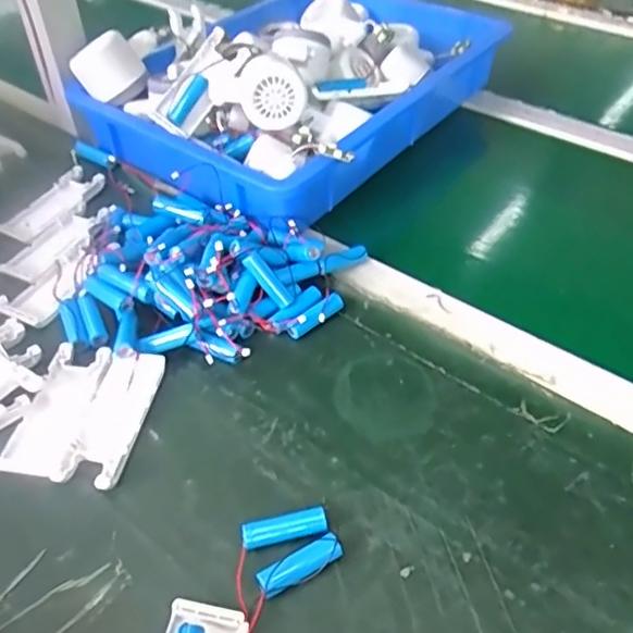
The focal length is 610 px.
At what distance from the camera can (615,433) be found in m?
0.41

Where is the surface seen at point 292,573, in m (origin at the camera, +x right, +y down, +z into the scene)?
(-0.014, 0.143, 0.337)

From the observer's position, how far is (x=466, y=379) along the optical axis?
1.446 feet

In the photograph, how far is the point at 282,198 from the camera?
0.49 meters

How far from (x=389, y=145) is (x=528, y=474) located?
1.126 ft

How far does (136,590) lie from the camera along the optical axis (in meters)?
0.34

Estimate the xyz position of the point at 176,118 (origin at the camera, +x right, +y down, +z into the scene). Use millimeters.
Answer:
(-123, -175, 536)

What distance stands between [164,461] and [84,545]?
0.07 metres

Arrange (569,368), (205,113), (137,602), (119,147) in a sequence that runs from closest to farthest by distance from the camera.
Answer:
(137,602) → (569,368) → (205,113) → (119,147)

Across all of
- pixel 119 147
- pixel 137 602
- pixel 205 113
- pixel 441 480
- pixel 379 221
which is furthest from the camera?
pixel 379 221

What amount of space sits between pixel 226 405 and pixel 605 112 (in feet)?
3.56

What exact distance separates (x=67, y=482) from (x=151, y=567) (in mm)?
80

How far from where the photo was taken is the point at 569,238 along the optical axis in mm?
803

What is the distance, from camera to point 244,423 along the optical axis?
416 millimetres

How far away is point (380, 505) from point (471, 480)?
0.203ft

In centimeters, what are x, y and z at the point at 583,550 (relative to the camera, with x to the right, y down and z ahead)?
(15.7, 13.8, 35.7)

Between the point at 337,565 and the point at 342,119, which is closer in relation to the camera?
the point at 337,565

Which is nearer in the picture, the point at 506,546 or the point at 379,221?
the point at 506,546

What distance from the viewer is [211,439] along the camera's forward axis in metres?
0.41

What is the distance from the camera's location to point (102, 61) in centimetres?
58.1

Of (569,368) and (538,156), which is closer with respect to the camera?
(569,368)

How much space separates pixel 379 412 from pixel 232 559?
0.450ft

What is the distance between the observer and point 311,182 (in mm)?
495
